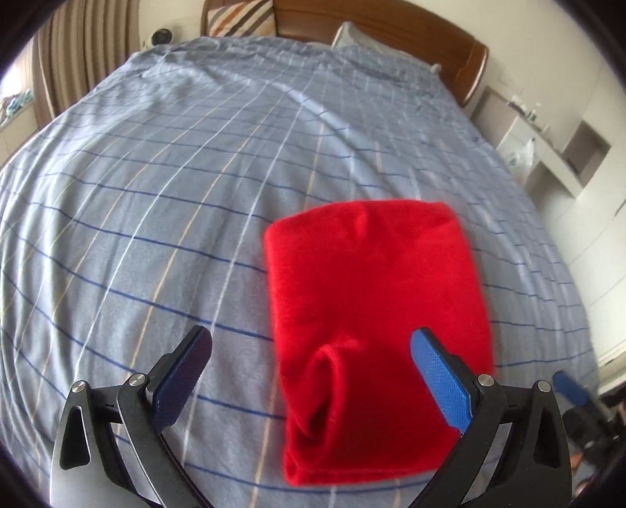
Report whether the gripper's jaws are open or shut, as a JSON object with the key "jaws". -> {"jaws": "open"}
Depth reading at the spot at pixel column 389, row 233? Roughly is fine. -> About 20 cm from the camera.
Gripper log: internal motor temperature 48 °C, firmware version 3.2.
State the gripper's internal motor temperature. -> 48 °C
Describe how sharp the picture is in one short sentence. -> The picture is somewhat soft, with little fine detail.
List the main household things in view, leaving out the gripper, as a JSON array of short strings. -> ["bed", "blue checked bed cover", "red folded cloth", "wooden headboard", "striped cushion", "curtain", "white shelf"]
